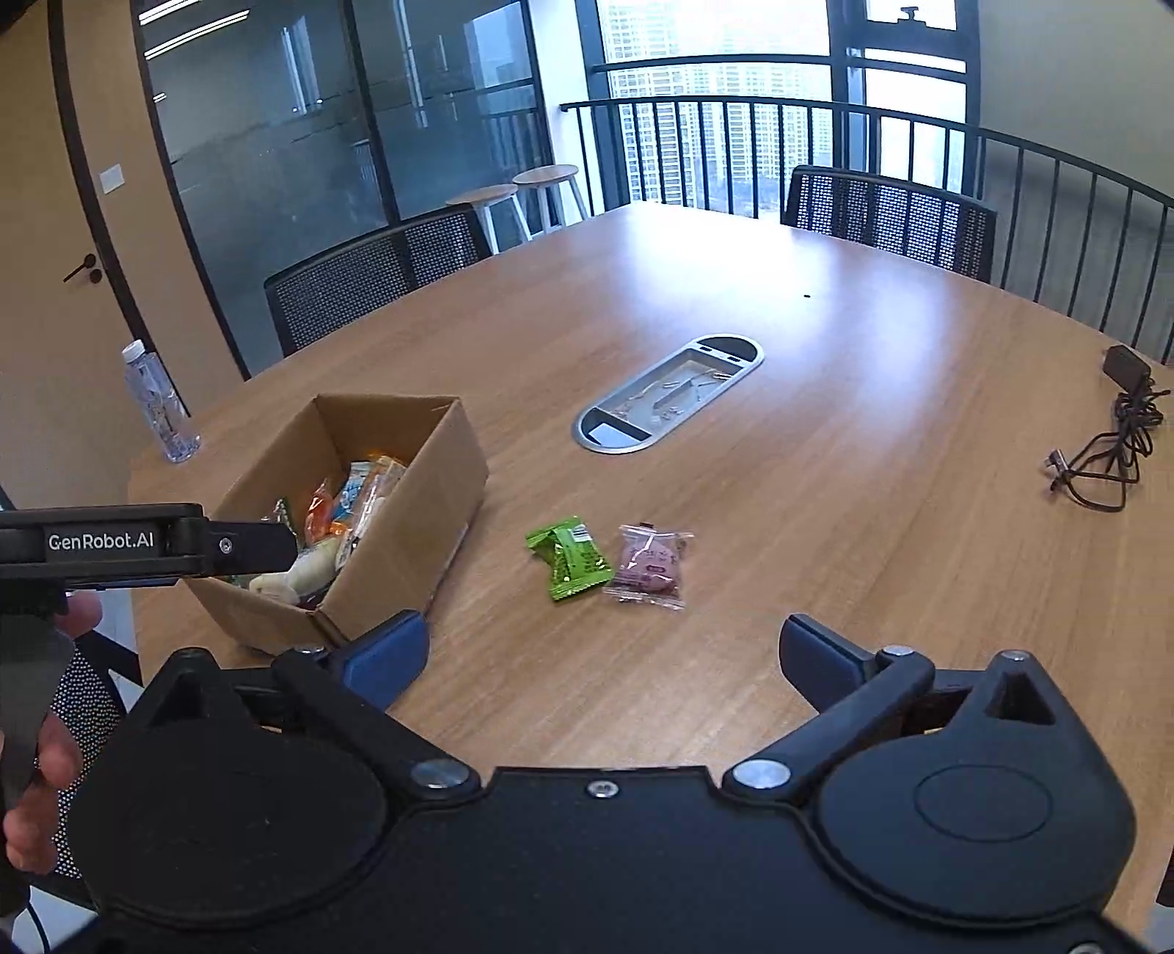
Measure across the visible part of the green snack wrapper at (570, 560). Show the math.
Real span ≈ 5.3 cm
Edge pixels: (553, 524), (585, 589)
Span in the image = sqrt((585 - 553)^2 + (589 - 524)^2) = 72 px
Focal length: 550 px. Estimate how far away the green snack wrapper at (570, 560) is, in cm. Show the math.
Depth = focal length * real span / span in the image = 550 * 5.3 / 72 = 40.5 cm
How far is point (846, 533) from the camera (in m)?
0.388
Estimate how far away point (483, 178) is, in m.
2.199
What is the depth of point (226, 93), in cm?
124.5
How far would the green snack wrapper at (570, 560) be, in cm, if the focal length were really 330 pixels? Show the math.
Depth = focal length * real span / span in the image = 330 * 5.3 / 72 = 24.3 cm
